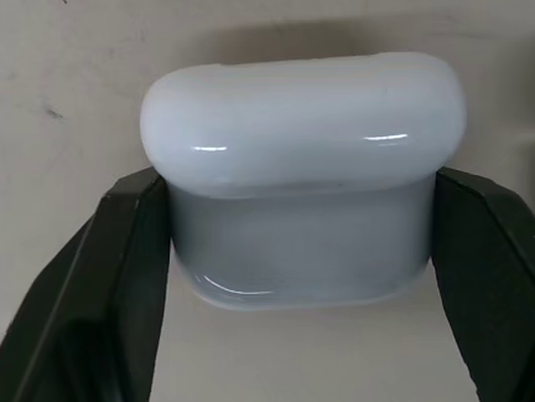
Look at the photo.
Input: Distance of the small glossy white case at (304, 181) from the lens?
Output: 7.8 cm, roughly.
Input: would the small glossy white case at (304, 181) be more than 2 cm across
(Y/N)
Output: Y
